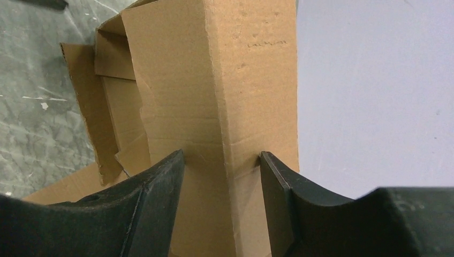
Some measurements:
The fingertips would come level with the box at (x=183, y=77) after a forward move of 25 mm.
Measured left/right from the fingertips, the box sits 21 mm left.
